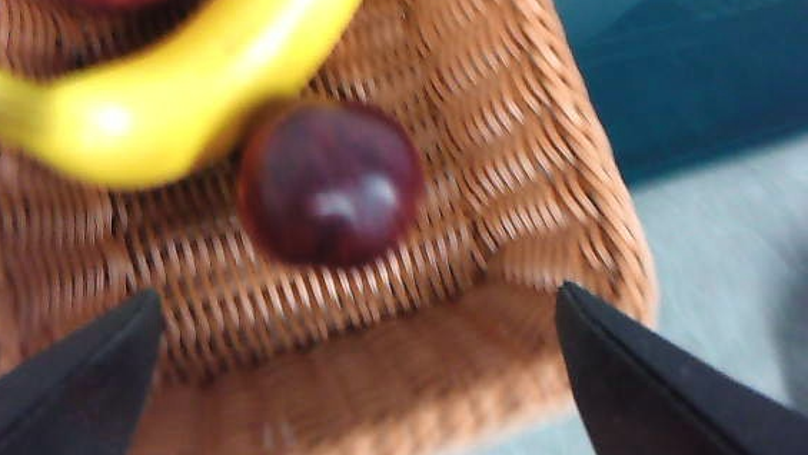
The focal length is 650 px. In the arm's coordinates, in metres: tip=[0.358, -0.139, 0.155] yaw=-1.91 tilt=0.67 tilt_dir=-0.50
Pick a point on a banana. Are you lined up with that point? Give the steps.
Banana: at (139, 119)
Spot straight below the gripper: (323, 326)
Error right in the picture ≈ -0.059 m
Error up in the picture ≈ 0.057 m
Picture right, in the arm's axes = (cos(yaw), sin(yaw)) = (cos(-1.91), sin(-1.91)) = (-0.333, -0.943)
Picture up, in the arm's axes = (-sin(yaw), cos(yaw)) = (0.943, -0.333)
Move = error right × picture right + error up × picture up = -0.059 × (-0.333, -0.943) + 0.057 × (0.943, -0.333) = (0.073, 0.037) m
New position = tip + move = (0.358, -0.139) + (0.073, 0.037) = (0.431, -0.102) m
Length of the move = √(0.073² + 0.037²) = 0.082 m
Lined up (within 0.02 m)? 0.082 ≥ 0.02, so no
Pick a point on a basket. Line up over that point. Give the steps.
Basket: at (303, 377)
Spot straight below the gripper: (323, 326)
Error right in the picture ≈ -0.008 m
Error up in the picture ≈ -0.017 m
Picture right, in the arm's axes = (cos(yaw), sin(yaw)) = (cos(-1.91), sin(-1.91)) = (-0.333, -0.943)
Picture up, in the arm's axes = (-sin(yaw), cos(yaw)) = (0.943, -0.333)
Move = error right × picture right + error up × picture up = -0.008 × (-0.333, -0.943) + (-0.017) × (0.943, -0.333) = (-0.013, 0.013) m
New position = tip + move = (0.358, -0.139) + (-0.013, 0.013) = (0.345, -0.126) m
Length of the move = √((-0.013)² + 0.013²) = 0.018 m
Lined up already (within 0.02 m)? 0.018 < 0.02, so yes
